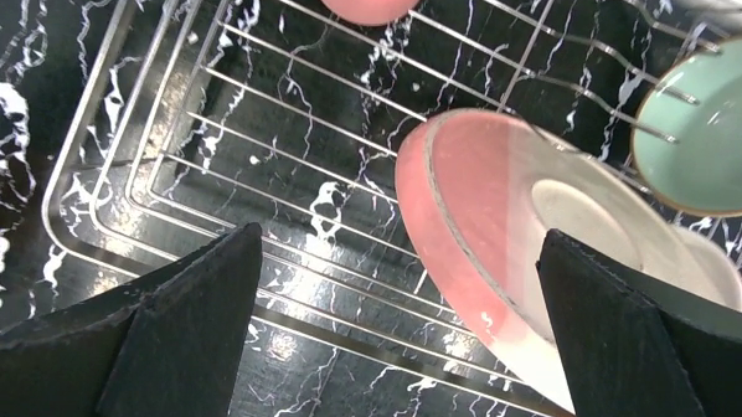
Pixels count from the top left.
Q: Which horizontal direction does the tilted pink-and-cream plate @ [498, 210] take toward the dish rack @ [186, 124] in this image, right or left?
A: left
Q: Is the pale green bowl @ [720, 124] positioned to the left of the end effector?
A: no
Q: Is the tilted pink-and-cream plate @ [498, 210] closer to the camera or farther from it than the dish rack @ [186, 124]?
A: closer
